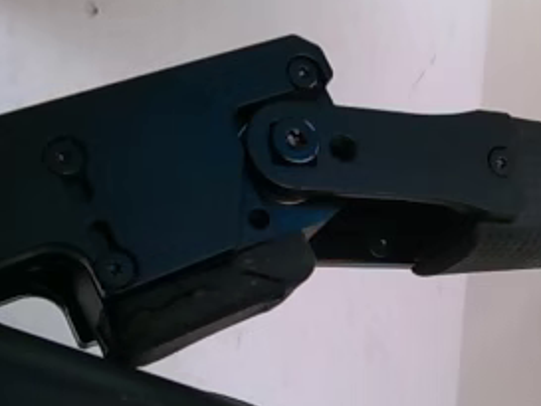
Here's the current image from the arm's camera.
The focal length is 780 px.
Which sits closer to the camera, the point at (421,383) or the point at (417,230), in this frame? the point at (417,230)
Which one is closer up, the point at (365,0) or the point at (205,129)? the point at (205,129)
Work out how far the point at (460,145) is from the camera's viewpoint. 9.5 centimeters
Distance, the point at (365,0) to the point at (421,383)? 25.0 centimeters
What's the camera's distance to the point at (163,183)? 8.5 centimeters
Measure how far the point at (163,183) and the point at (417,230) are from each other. 3.6 centimeters
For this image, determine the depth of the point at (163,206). 8.4 centimeters
